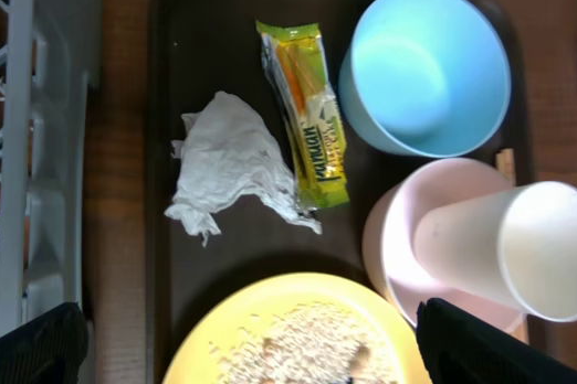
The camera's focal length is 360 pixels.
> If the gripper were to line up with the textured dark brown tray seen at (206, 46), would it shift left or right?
left
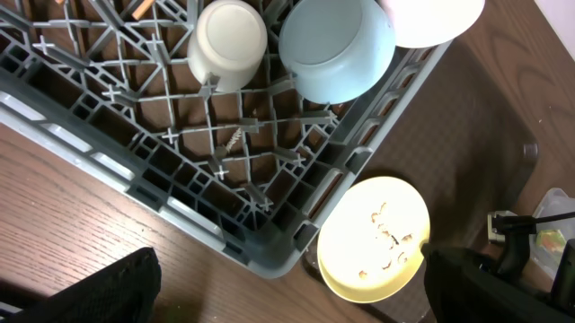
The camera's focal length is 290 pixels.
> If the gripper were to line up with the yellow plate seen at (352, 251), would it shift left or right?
right
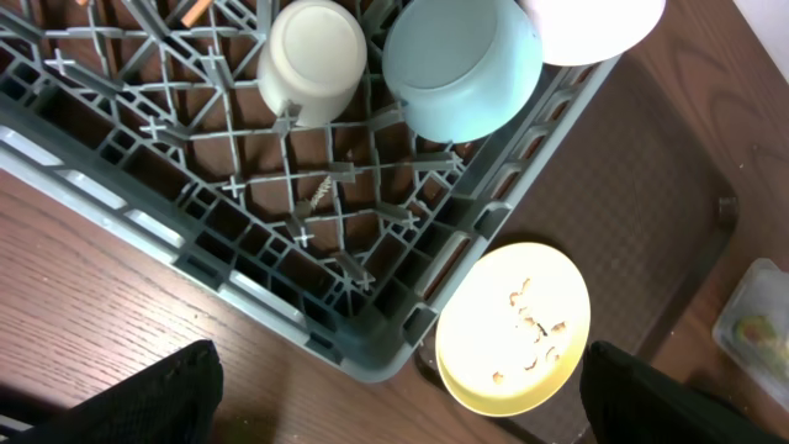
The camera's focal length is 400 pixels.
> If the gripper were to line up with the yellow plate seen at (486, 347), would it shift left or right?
right
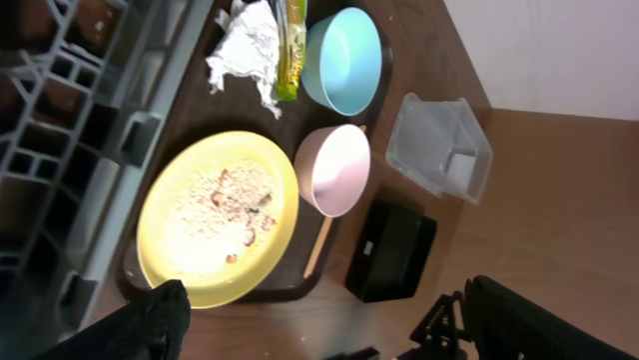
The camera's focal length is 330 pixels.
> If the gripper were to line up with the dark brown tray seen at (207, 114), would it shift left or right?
left
